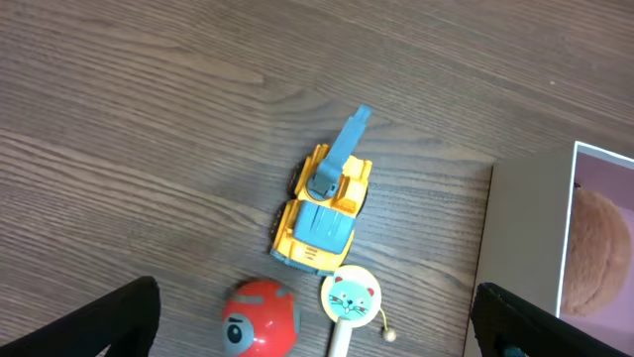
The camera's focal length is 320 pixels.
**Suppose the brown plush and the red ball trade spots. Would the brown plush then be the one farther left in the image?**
yes

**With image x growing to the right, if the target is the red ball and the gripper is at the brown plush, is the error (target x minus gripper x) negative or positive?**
negative

